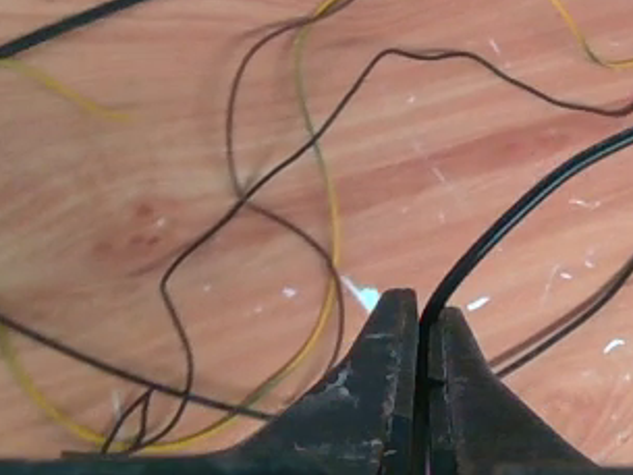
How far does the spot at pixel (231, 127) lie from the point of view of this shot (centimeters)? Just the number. 30.5
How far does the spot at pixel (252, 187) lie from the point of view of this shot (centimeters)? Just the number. 30.1
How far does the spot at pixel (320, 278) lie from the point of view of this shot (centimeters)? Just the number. 29.8
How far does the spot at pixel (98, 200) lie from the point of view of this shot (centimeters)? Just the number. 29.4
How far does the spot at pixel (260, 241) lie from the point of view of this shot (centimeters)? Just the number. 29.8
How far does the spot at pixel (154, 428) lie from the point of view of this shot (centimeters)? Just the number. 28.2
